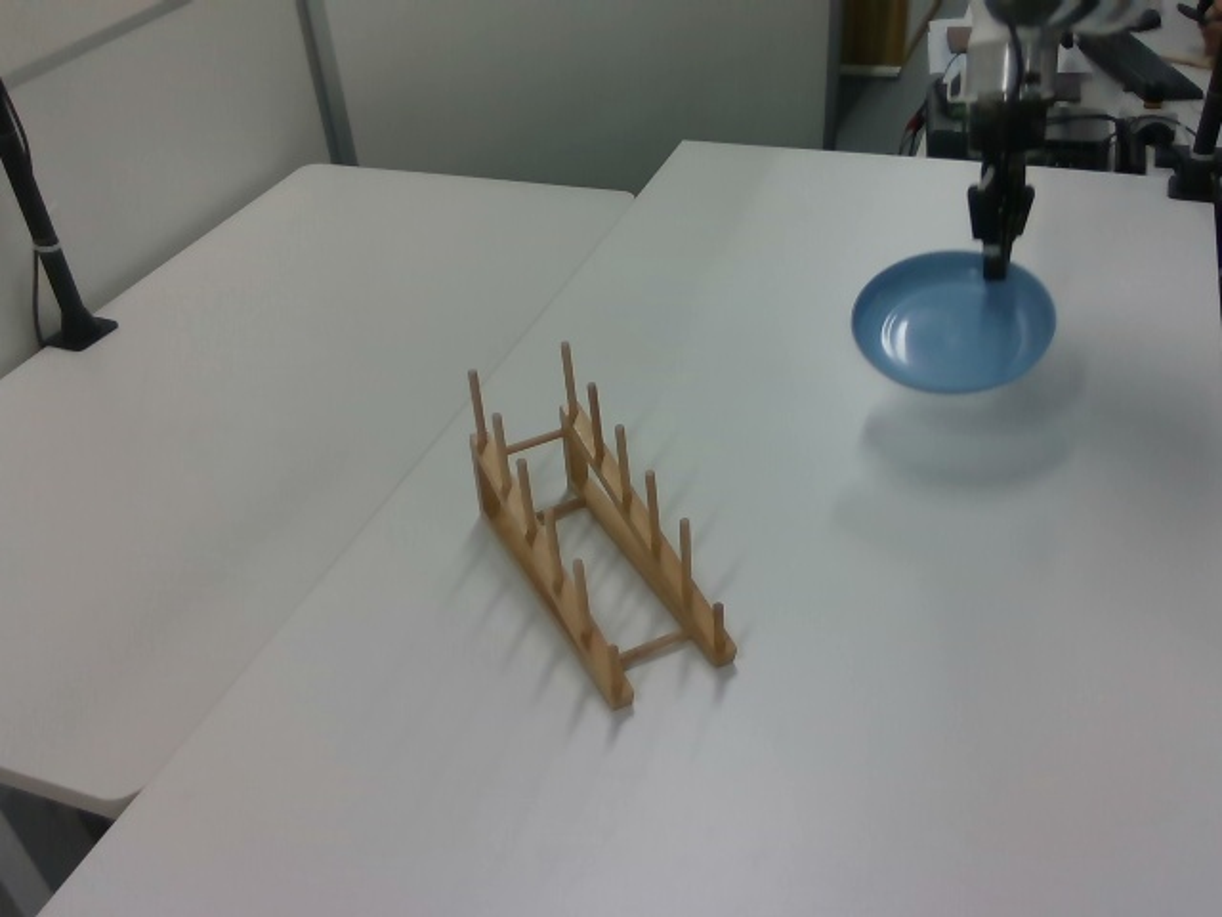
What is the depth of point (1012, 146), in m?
1.164
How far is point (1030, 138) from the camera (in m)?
1.164
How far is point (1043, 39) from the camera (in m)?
1.138
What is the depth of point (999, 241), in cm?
120.3
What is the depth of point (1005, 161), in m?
1.176
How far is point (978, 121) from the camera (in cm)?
118.0
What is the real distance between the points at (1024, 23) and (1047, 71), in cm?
12.2
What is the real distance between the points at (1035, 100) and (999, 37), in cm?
7.5
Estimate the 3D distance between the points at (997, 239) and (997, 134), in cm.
10.5
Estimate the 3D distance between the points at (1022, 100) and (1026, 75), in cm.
2.7
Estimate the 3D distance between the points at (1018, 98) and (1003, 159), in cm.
6.0
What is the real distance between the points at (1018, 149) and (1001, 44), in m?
0.103
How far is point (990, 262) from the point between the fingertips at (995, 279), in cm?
2.5
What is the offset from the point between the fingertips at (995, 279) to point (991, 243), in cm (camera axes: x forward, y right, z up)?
-2.3, -1.1, 3.4
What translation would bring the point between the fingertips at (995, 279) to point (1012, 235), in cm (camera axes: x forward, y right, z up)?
-1.2, 1.4, 4.4
